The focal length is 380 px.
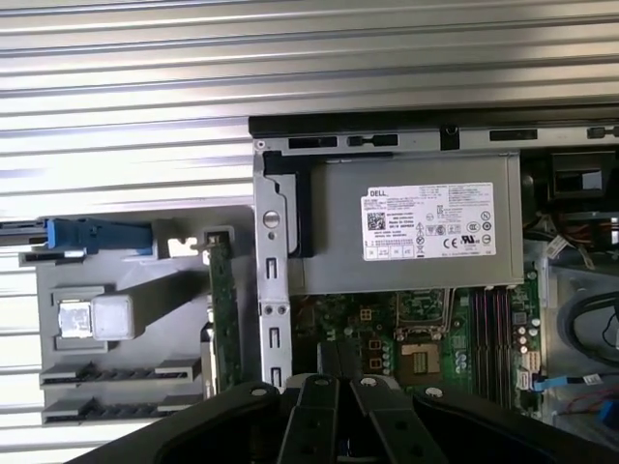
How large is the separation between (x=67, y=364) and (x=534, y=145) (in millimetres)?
437

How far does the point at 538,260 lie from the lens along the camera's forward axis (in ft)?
1.22

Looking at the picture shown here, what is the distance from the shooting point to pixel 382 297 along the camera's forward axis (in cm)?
36.3

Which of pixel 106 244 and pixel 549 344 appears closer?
pixel 106 244

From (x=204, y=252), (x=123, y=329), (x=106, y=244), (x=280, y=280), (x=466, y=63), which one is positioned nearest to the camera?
(x=280, y=280)

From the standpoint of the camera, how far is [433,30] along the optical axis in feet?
1.21

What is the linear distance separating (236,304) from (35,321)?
0.21 metres

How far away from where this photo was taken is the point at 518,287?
0.36m

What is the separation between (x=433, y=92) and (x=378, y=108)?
0.06m

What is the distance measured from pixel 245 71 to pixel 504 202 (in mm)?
276

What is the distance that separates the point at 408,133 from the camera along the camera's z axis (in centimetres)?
21.1

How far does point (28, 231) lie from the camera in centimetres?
22.6

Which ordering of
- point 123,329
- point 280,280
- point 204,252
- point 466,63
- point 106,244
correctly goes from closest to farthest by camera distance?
point 280,280 < point 123,329 < point 106,244 < point 204,252 < point 466,63

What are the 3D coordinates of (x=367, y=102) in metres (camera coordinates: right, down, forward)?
(0.056, -0.130, 0.374)

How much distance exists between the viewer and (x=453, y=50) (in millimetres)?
369

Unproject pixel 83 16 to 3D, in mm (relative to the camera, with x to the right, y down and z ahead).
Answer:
(-226, -219, 377)

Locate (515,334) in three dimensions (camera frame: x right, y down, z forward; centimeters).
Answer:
(19.6, 9.4, 36.2)

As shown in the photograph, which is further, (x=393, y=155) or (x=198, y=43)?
(x=198, y=43)

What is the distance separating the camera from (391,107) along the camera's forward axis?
37.3cm

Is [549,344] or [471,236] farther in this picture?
[549,344]

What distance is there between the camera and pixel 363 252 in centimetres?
22.2

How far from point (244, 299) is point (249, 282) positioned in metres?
0.02

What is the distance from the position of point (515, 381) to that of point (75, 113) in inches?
19.93
